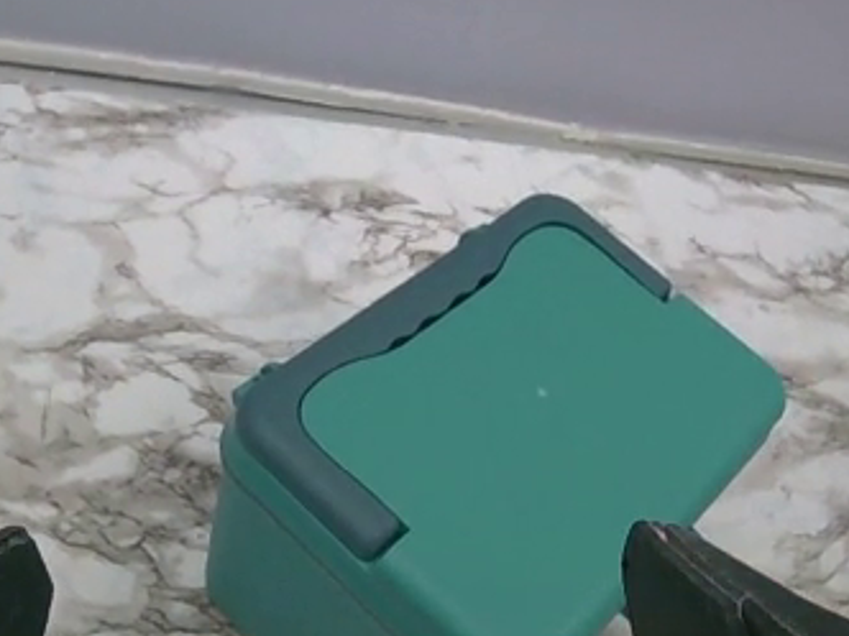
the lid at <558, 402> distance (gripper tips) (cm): 25.8
